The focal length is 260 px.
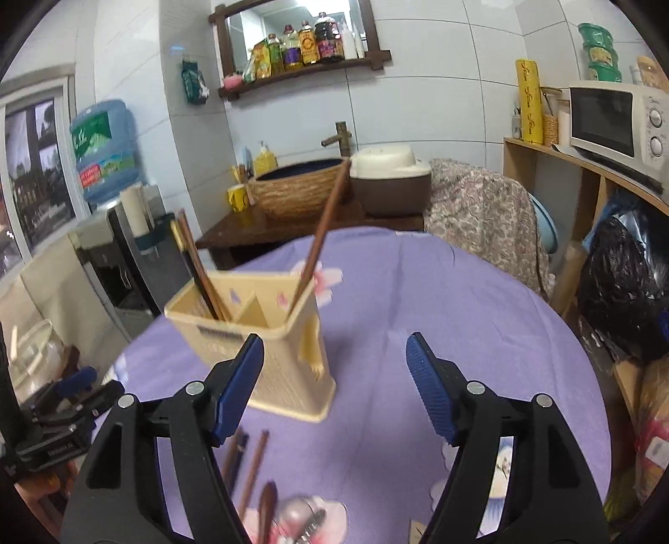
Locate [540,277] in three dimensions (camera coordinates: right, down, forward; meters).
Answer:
(0.724, 0.024, 0.696)

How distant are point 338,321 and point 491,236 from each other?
22.30 inches

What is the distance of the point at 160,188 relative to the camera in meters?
0.808

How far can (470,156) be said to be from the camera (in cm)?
95.6

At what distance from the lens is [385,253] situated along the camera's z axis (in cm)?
51.5

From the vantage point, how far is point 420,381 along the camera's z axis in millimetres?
91

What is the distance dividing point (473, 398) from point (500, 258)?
2.572 ft

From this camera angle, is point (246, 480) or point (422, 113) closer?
point (246, 480)

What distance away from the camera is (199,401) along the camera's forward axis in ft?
0.211

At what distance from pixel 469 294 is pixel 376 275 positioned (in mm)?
170

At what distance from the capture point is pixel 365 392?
0.905 ft

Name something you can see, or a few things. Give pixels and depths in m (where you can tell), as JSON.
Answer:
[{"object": "microwave", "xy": [619, 119]}, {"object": "purple flowered tablecloth", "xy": [418, 301], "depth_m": 0.387}, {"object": "beige plastic utensil holder", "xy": [268, 335], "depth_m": 0.169}, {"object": "brown handle", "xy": [266, 509]}, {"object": "woven basin", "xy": [299, 191], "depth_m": 0.733}, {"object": "rice cooker", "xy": [391, 180], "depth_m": 0.615}]

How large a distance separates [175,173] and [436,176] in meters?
0.935

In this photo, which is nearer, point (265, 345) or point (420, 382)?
point (420, 382)

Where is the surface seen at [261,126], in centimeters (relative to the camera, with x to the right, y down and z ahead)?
(-33.9, -66.1, 101.5)

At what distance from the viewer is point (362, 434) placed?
23.1cm

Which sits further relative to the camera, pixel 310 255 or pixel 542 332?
pixel 542 332

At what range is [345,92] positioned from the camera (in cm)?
89.4
